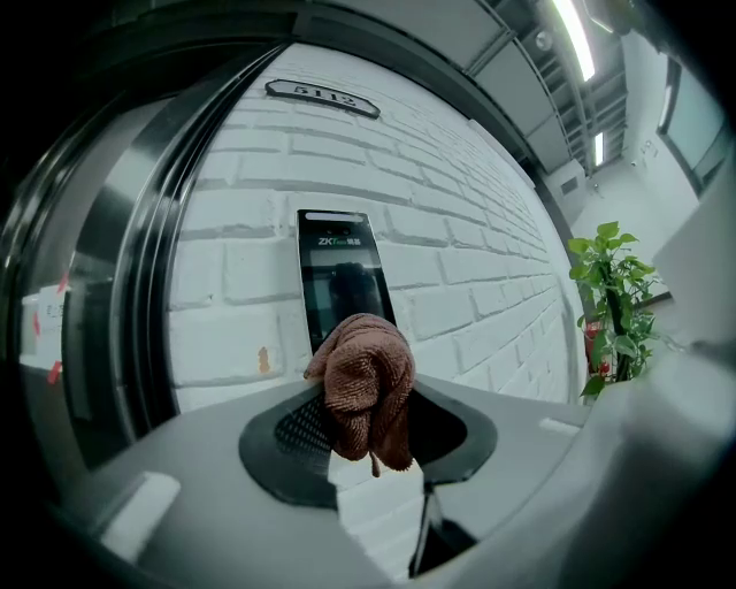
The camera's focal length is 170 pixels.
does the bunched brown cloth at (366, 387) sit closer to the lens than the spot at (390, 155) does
yep
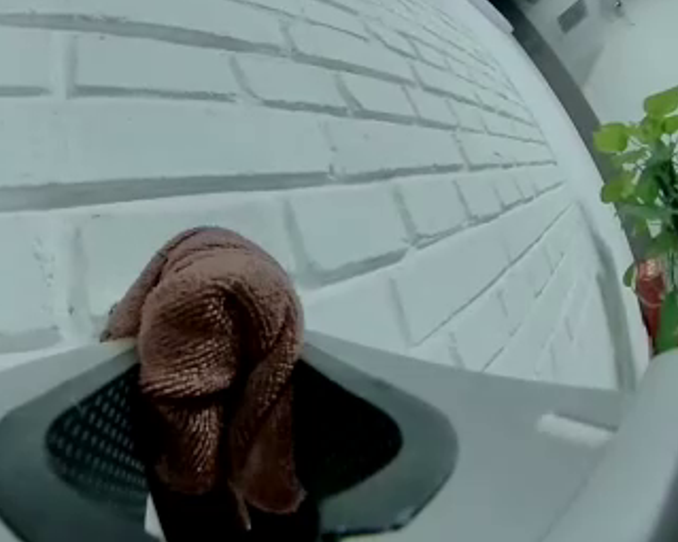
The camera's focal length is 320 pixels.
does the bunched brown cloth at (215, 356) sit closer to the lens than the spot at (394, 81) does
yep
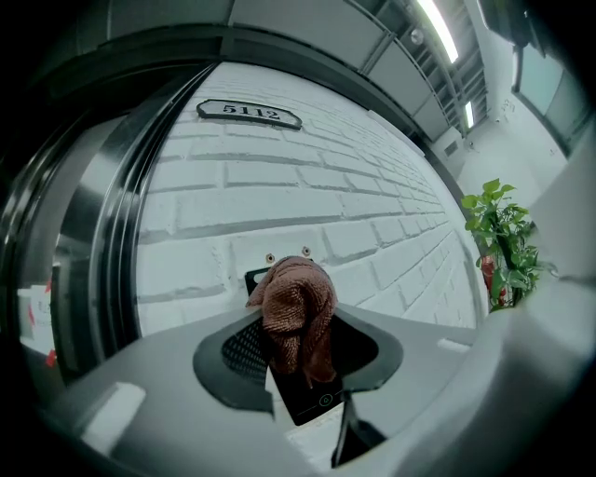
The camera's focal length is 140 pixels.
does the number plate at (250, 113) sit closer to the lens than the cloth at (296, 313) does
nope
